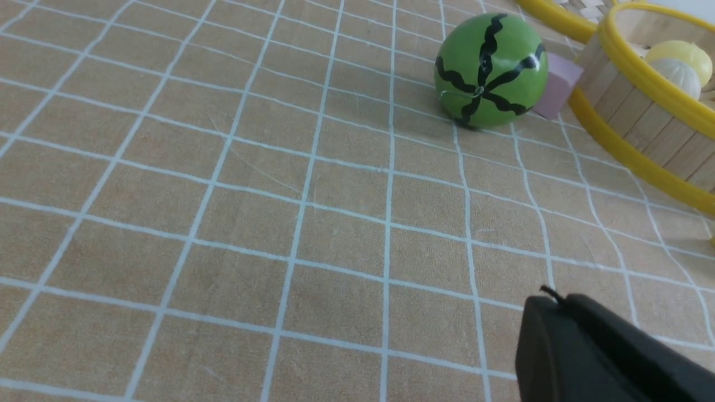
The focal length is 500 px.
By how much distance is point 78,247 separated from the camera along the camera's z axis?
0.21 meters

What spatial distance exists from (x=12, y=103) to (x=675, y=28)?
556 millimetres

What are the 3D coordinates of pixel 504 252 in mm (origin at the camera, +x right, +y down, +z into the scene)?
(81, 26, 285)

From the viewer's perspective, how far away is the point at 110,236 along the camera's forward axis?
8.68 inches

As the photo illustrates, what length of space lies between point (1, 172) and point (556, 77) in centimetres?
36.0

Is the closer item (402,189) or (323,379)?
(323,379)

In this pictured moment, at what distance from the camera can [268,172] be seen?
27.4 cm

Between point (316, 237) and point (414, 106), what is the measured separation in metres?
0.15

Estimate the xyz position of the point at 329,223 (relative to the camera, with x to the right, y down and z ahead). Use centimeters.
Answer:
(-1.6, 0.8, 26.1)

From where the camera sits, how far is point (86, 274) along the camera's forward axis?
0.20m

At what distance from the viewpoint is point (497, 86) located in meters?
0.32

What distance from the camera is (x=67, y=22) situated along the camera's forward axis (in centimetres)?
31.1

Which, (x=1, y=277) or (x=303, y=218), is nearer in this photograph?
(x=1, y=277)

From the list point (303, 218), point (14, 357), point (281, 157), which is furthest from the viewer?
point (281, 157)

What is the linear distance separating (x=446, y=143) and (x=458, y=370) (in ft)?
0.55

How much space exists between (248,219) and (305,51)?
0.17 metres

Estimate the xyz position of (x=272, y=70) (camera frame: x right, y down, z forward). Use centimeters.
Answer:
(-6.0, -9.2, 34.1)

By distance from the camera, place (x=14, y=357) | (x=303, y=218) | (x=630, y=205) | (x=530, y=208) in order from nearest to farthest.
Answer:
1. (x=14, y=357)
2. (x=303, y=218)
3. (x=530, y=208)
4. (x=630, y=205)

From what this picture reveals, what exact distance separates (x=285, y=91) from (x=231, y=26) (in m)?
0.08

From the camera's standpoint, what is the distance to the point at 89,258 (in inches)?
8.30

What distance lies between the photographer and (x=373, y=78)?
37.3cm

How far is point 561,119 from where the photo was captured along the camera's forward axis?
1.363 feet

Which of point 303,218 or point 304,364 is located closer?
point 304,364
